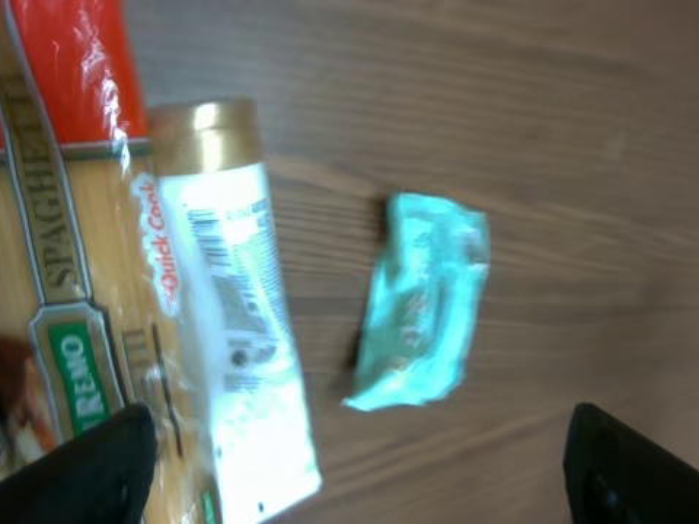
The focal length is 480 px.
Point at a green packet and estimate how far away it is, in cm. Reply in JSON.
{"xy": [433, 264], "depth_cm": 26.3}
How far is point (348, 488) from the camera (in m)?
0.292
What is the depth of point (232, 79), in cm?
22.4
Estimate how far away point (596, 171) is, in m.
0.364
